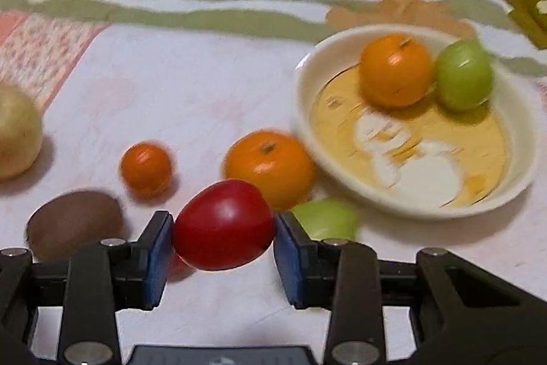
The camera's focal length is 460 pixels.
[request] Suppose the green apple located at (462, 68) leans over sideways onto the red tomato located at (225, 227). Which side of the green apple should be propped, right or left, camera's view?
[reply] Left.
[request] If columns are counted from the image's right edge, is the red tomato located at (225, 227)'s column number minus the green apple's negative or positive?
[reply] Positive.
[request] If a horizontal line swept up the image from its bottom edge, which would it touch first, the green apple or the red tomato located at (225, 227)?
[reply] The red tomato.
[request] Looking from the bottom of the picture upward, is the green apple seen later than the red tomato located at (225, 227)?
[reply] Yes.
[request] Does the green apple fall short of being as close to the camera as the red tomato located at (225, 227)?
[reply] Yes.
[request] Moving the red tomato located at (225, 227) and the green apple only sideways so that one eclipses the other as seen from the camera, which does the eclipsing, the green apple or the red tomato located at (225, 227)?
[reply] The red tomato.
